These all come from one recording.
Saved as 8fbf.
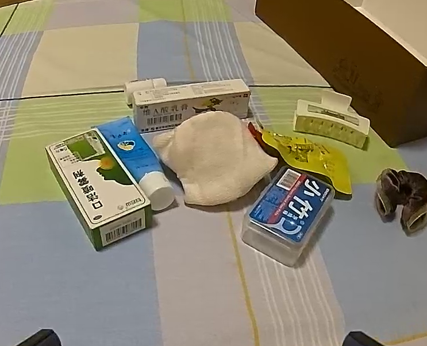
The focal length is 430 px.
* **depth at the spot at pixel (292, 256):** 34cm
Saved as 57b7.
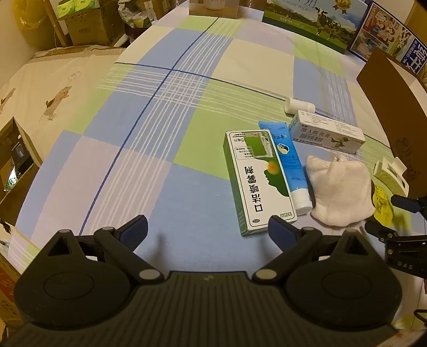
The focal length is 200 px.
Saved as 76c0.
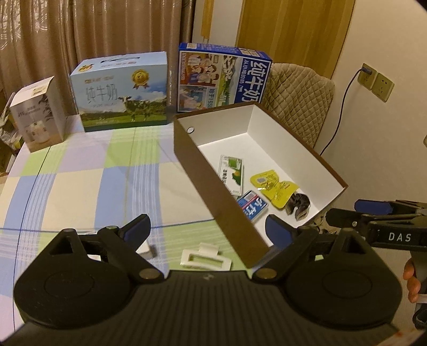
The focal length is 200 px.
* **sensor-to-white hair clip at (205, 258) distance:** 32cm
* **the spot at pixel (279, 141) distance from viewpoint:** 49cm
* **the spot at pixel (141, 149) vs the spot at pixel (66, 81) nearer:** the spot at pixel (141, 149)
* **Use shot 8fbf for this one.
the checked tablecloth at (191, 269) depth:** 34cm
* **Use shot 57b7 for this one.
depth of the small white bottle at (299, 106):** 27cm
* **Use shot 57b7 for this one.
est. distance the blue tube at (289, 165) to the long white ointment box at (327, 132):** 8cm
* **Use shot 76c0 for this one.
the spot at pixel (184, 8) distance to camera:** 98cm
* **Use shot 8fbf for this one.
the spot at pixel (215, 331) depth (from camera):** 31cm
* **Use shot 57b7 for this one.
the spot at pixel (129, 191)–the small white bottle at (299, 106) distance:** 26cm
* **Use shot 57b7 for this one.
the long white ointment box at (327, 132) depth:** 24cm
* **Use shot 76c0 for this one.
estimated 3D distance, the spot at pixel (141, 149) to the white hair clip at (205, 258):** 33cm
